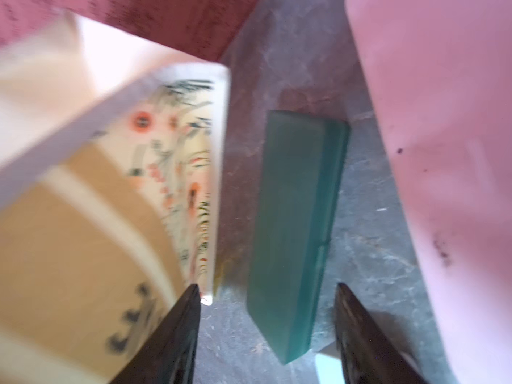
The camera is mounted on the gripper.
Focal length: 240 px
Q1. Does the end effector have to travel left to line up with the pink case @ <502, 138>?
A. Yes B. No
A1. B

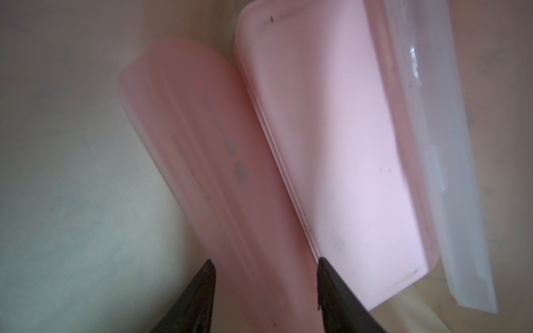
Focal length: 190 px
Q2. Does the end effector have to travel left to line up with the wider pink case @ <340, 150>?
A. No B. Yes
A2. A

